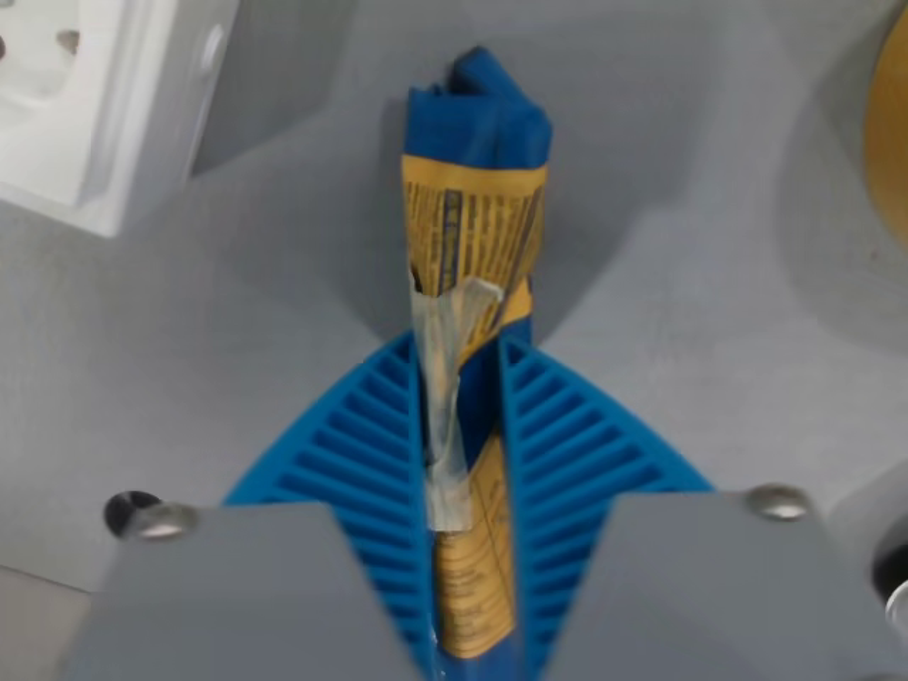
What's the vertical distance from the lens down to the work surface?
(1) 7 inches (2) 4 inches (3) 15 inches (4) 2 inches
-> 1
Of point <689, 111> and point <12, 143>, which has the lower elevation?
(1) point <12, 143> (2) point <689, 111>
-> 2
